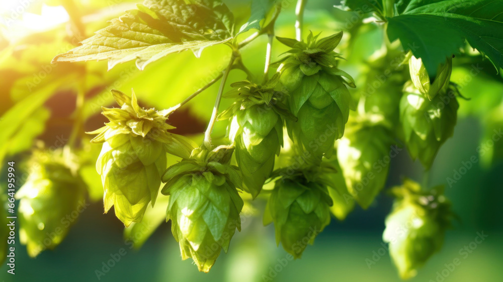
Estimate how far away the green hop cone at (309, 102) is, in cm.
49.7
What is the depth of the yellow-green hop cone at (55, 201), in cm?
57.4
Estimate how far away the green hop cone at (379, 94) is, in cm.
57.8
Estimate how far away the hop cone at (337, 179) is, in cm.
59.7
